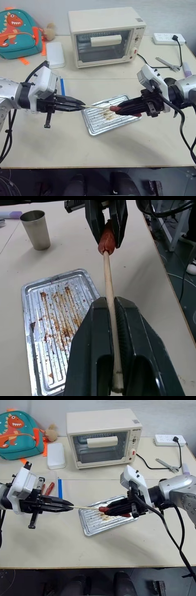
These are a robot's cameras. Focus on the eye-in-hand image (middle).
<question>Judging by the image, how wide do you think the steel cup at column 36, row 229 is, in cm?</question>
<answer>5.0 centimeters</answer>
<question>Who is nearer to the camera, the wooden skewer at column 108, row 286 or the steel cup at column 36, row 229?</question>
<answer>the wooden skewer</answer>
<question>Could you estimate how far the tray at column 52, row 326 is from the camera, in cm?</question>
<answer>28.8 centimeters</answer>
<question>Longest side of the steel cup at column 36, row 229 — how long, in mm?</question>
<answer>95 millimeters</answer>
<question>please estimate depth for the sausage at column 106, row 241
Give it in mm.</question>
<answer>152 millimeters</answer>
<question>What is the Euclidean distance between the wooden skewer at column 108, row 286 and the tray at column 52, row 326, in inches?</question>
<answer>8.3 inches</answer>
